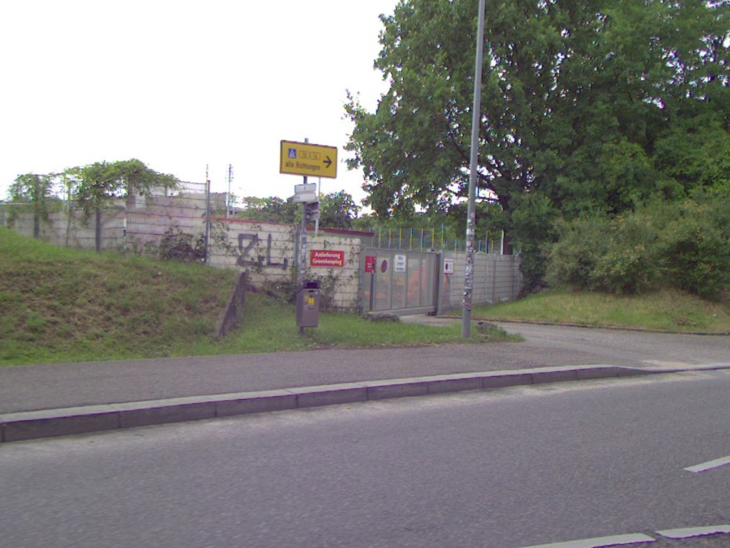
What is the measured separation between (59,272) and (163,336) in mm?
2161

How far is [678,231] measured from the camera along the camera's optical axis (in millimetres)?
22278

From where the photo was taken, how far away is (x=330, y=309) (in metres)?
16.9

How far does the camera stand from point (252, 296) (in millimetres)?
15540

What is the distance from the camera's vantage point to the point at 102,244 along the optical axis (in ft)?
46.6

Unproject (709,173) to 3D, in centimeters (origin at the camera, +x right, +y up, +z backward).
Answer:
(1296, 367, -2791)

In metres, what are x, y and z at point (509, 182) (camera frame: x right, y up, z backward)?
(6.11, 3.77, -30.53)

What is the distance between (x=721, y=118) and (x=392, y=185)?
1594 centimetres

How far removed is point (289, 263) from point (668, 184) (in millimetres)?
18279

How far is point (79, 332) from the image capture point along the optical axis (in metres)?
10.5

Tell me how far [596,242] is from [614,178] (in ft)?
21.1

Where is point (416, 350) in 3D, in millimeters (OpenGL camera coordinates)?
(811, -1221, -11521)

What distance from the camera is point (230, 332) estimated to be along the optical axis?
12.3 m

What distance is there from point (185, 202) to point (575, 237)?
46.1 feet

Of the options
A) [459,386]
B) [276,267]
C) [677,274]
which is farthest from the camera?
[677,274]

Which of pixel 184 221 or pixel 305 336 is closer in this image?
pixel 305 336

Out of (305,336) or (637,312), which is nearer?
(305,336)

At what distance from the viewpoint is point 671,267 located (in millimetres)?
22929

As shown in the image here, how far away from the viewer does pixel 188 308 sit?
1235 cm

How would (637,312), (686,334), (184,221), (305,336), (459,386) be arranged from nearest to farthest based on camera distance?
1. (459,386)
2. (305,336)
3. (184,221)
4. (686,334)
5. (637,312)

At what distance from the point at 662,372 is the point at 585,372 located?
1.49 metres

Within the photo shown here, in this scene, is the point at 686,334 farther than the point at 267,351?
Yes

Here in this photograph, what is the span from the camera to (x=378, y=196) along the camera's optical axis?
36123 mm
